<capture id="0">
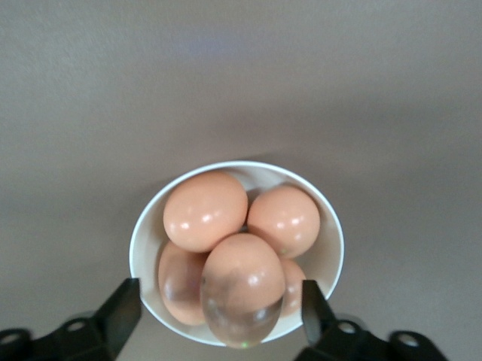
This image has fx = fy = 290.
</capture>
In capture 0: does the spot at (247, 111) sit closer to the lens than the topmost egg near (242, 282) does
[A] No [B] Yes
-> [A] No
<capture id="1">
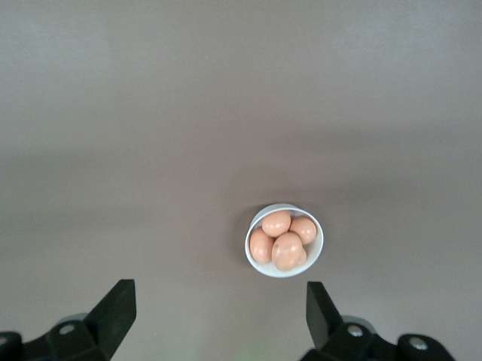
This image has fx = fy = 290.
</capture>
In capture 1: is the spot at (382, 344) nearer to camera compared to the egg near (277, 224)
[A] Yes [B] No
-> [A] Yes
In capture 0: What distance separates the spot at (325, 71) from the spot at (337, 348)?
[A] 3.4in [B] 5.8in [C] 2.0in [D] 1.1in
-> [B] 5.8in
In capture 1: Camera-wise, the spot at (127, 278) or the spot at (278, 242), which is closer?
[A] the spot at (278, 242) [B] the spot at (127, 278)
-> [A] the spot at (278, 242)
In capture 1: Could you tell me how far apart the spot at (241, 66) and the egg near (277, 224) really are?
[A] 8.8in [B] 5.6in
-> [A] 8.8in
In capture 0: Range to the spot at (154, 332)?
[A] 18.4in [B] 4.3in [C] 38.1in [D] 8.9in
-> [D] 8.9in
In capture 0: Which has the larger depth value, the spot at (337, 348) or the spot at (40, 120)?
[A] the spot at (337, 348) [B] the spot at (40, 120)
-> [B] the spot at (40, 120)
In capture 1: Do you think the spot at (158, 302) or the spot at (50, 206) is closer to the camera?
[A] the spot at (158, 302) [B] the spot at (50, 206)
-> [B] the spot at (50, 206)
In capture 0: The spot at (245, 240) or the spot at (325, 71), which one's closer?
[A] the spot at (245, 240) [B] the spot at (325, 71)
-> [A] the spot at (245, 240)
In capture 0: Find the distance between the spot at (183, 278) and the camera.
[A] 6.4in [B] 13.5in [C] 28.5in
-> [A] 6.4in
